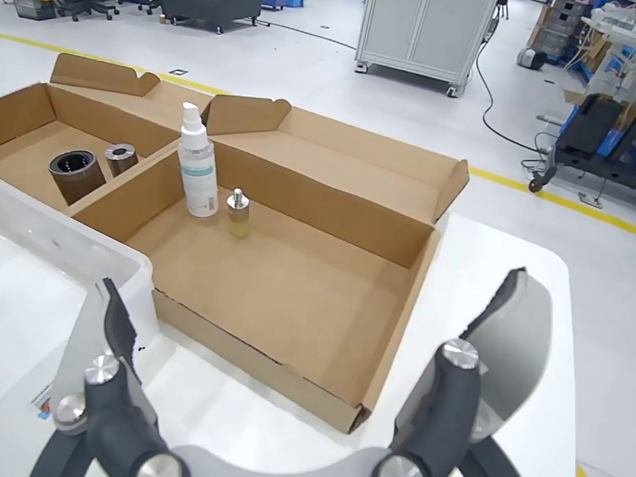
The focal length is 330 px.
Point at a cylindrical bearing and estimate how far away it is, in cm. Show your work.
Position in the image: (76, 173)
Endpoints: (56, 184), (97, 162)
Apparent size = sqrt((97 - 56)^2 + (184 - 162)^2) = 47 px
True size ≈ 5.0 cm
Depth = focal length * true size / apparent size = 330 * 5.0 / 47 = 35.1 cm
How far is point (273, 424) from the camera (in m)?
0.268
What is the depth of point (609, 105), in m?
1.530
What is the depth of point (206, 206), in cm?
40.8
